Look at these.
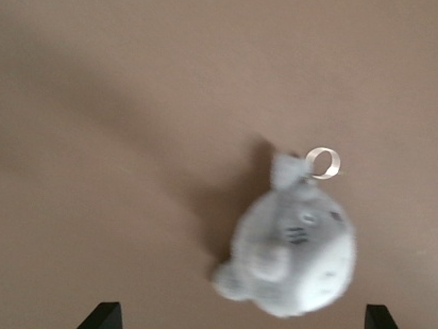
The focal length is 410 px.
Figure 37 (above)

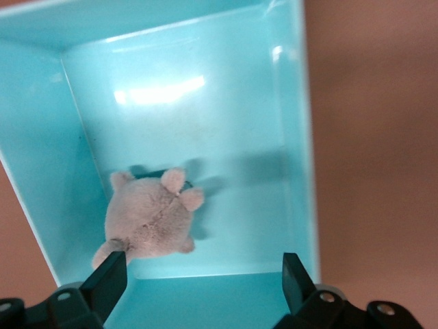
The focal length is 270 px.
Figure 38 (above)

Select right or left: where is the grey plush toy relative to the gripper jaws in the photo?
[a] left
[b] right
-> [a]
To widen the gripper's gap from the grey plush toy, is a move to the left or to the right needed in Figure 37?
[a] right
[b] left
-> [b]
